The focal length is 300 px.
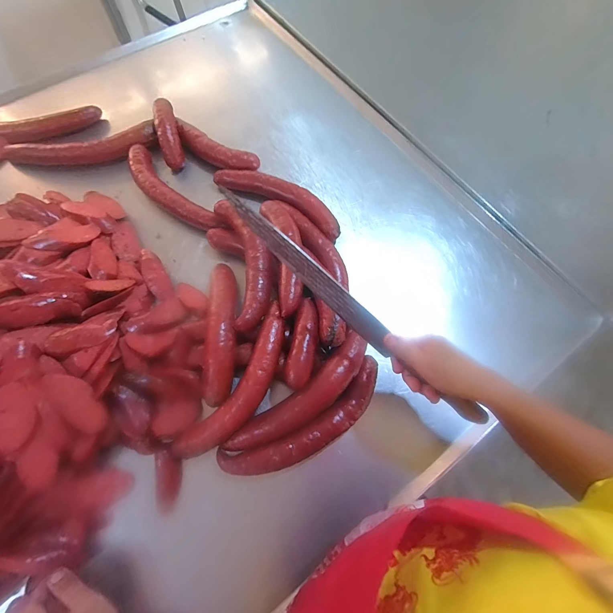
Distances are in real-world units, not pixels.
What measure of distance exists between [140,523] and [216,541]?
116 millimetres

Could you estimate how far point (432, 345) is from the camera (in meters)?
0.339

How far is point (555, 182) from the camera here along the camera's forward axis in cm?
97.2

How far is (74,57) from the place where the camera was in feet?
5.033

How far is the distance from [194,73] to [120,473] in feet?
2.687

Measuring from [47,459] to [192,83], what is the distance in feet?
2.515

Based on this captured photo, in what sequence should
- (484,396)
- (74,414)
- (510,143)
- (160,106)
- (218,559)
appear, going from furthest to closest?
(510,143), (160,106), (218,559), (74,414), (484,396)

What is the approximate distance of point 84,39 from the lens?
1.497 m

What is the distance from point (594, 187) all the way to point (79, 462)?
4.466 feet

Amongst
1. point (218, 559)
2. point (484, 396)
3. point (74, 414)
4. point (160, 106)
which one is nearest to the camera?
point (484, 396)

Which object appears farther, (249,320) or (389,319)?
(389,319)

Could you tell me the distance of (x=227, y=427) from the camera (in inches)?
15.92

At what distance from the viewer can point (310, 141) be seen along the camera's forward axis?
2.124 feet

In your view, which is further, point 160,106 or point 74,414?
point 160,106

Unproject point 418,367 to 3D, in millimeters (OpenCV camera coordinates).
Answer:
(126, 69, 344)

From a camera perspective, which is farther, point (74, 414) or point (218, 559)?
point (218, 559)

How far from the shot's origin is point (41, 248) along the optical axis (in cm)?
44.8

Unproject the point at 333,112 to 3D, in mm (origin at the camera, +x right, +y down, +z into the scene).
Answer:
(58, -423, 667)

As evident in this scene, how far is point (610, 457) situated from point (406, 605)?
25.5 cm

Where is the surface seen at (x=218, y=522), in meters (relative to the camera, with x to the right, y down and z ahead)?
(-0.137, 0.335, 0.473)

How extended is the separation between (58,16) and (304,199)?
6.035 ft

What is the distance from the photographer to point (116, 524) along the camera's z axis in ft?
1.311

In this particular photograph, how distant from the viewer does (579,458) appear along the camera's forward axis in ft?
1.001
